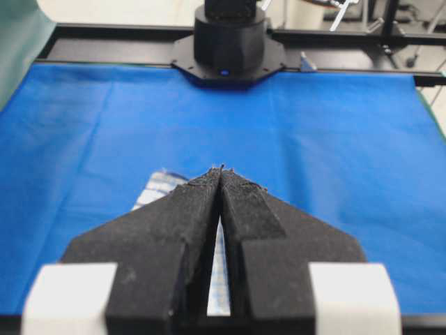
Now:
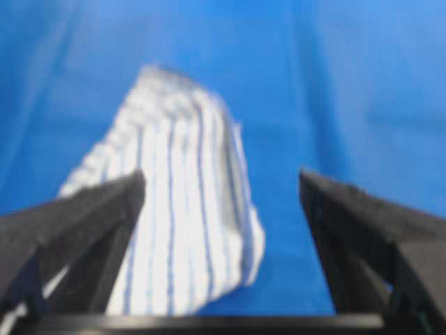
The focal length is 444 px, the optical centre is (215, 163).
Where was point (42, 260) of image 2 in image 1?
on the gripper
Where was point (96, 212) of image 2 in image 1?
on the gripper
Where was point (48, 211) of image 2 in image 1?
on the gripper
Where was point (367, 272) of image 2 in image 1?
on the gripper
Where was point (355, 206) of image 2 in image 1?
on the gripper
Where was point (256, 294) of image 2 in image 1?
out of view
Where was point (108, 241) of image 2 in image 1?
on the gripper
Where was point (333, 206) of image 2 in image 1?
on the gripper
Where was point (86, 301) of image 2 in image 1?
on the gripper
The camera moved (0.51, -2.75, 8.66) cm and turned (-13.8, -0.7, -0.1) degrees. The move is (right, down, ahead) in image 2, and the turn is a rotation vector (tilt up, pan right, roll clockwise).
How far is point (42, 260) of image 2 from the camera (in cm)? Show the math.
In image 1: it moves with the camera, so can't triangulate
Depth by eye ≈ 9.2 cm
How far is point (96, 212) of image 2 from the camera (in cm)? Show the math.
In image 1: it moves with the camera, so can't triangulate
Depth by eye ≈ 11.9 cm
